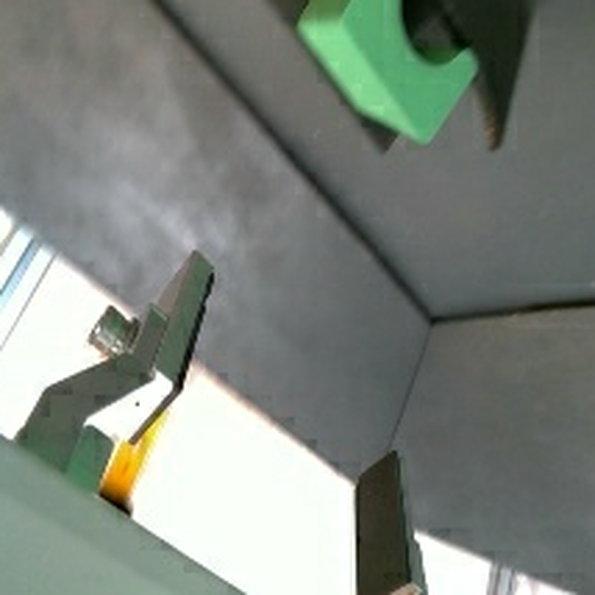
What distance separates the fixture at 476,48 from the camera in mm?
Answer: 200mm
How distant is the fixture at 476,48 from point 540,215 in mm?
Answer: 167mm
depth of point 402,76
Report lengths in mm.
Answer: 188mm
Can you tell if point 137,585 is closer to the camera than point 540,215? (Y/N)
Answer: Y
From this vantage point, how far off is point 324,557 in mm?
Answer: 646mm
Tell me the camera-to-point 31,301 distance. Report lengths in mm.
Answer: 498mm
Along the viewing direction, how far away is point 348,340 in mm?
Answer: 497mm
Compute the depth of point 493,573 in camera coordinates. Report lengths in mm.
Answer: 876mm
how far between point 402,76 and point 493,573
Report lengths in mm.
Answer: 930mm
